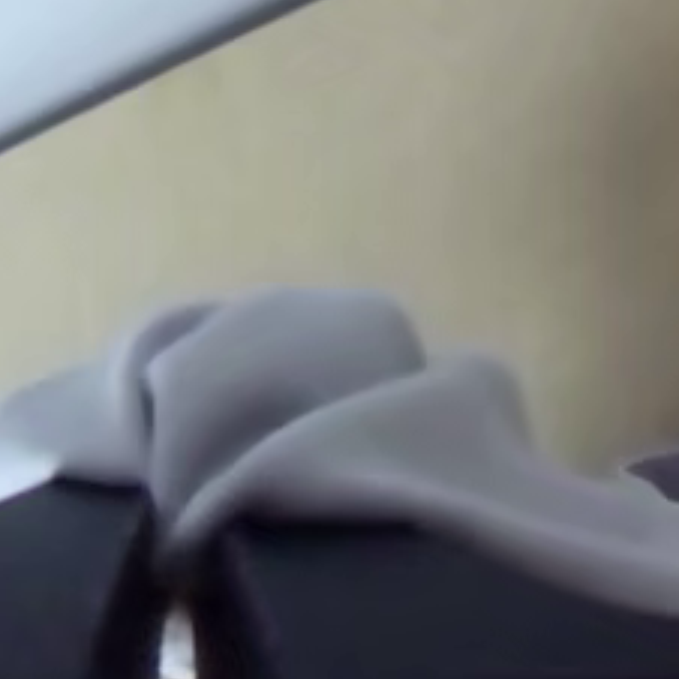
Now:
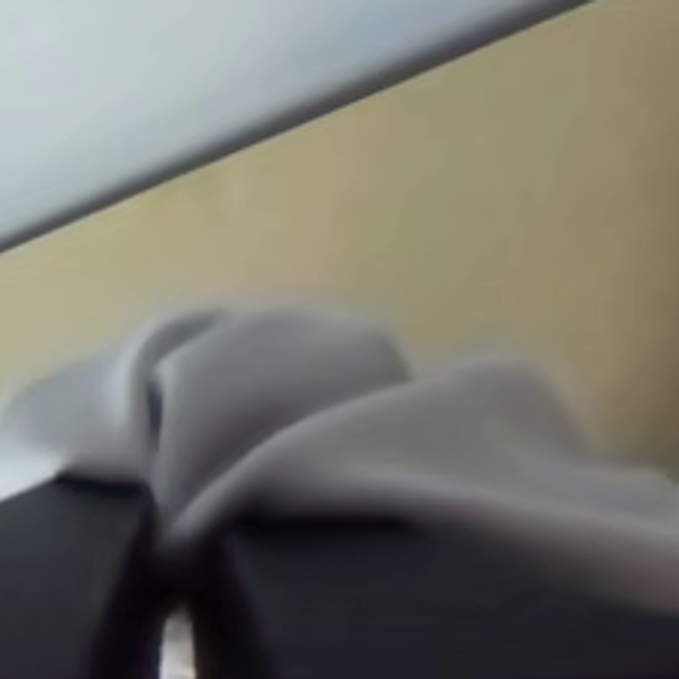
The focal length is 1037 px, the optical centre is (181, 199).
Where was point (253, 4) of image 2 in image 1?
out of view
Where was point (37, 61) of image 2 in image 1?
out of view
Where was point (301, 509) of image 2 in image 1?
on the gripper
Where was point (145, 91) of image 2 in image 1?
out of view
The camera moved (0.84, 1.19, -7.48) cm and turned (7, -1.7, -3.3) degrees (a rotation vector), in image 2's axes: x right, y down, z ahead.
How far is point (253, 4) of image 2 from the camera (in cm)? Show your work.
In image 1: out of view, so can't triangulate
Depth by eye ~ 48.3 cm
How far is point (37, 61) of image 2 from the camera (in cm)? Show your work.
In image 1: out of view, so can't triangulate
Depth by eye ~ 50.2 cm
